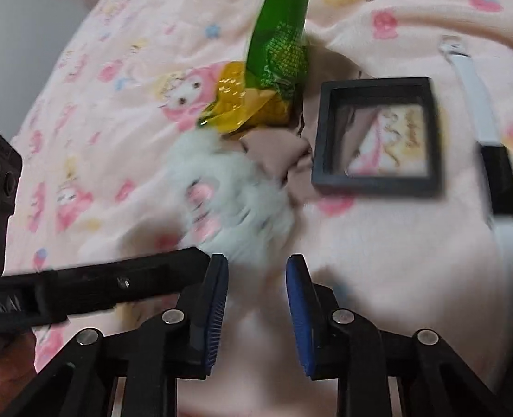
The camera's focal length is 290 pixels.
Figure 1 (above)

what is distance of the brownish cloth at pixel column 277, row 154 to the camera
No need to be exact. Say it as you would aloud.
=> seventeen centimetres
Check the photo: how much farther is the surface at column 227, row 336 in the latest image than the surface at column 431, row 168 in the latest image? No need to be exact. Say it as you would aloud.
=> three centimetres
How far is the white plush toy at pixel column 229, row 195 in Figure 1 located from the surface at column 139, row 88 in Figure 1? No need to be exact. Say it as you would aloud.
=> twenty-two centimetres
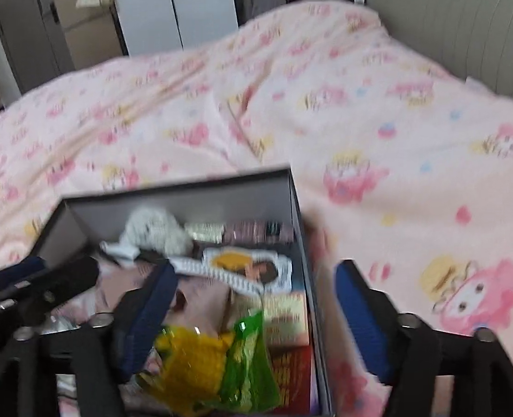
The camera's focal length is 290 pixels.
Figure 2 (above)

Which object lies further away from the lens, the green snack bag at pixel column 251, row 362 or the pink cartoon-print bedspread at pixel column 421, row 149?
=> the pink cartoon-print bedspread
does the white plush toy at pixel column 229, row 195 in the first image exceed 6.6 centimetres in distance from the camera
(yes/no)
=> yes
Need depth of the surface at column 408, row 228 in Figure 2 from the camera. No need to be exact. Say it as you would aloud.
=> twenty-six centimetres
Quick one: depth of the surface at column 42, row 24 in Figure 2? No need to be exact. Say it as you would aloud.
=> one hundred fifty-three centimetres
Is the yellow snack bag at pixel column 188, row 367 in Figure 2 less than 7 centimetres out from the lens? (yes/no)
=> no
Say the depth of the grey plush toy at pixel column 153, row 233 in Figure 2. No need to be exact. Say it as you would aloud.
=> twenty-nine centimetres
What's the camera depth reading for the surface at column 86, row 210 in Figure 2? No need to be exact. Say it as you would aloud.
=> thirty-two centimetres
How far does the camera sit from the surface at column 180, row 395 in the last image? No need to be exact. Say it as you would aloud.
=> sixteen centimetres
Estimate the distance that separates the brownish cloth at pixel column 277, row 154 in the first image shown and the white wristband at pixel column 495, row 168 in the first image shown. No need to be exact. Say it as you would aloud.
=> thirteen centimetres
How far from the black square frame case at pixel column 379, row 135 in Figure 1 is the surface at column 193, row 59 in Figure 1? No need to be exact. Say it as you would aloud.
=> twenty-one centimetres
